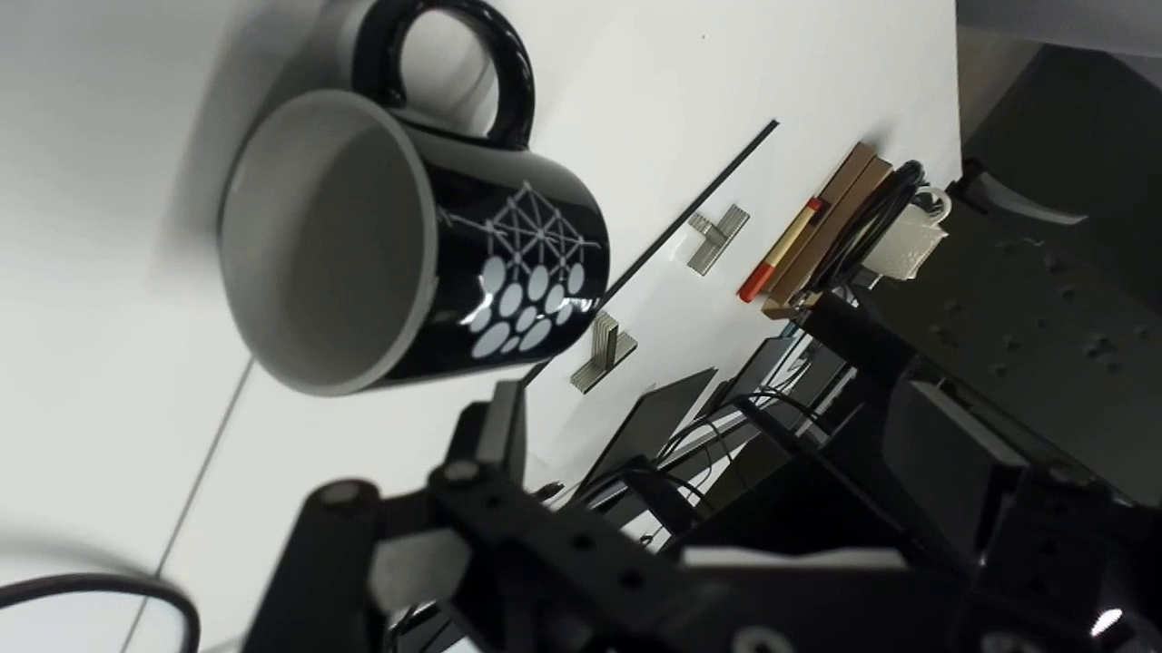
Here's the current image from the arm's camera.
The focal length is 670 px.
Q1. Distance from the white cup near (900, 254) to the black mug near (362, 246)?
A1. The distance from the black mug near (362, 246) to the white cup near (900, 254) is 0.971 meters.

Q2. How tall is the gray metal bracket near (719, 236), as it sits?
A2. The gray metal bracket near (719, 236) rises 0.018 meters from the table.

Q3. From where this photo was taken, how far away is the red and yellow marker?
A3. The camera sees the red and yellow marker at a depth of 0.754 meters.

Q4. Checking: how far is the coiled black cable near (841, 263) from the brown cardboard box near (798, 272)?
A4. Taking depth into account, the coiled black cable near (841, 263) and the brown cardboard box near (798, 272) are 0.066 meters apart.

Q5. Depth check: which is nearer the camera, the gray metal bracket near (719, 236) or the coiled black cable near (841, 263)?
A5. Of the gray metal bracket near (719, 236) and the coiled black cable near (841, 263), the one in front from the camera's view is the gray metal bracket.

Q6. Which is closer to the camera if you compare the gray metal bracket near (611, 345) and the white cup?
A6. Comparing the gray metal bracket near (611, 345) with the white cup, the nearer to the camera is the gray metal bracket.

